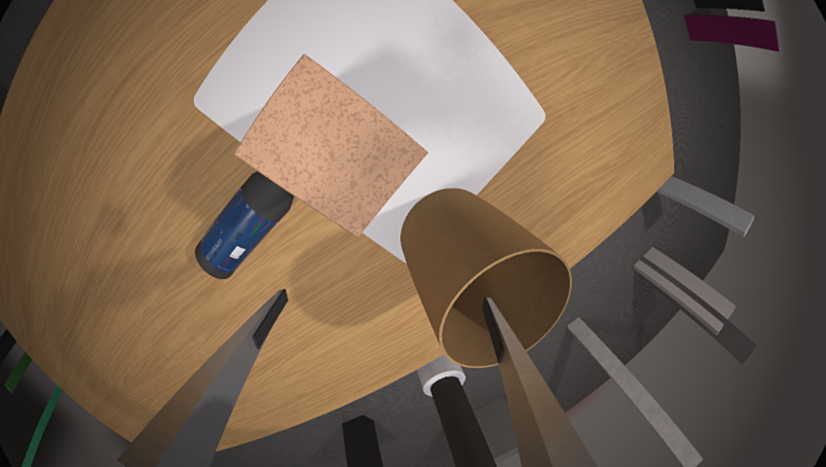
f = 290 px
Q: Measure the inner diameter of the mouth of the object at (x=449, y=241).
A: approximately 0.13m
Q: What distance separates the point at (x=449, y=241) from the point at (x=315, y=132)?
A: approximately 0.17m
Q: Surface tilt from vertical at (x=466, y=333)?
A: approximately 0 degrees
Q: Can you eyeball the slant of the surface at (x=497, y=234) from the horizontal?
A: approximately 90 degrees
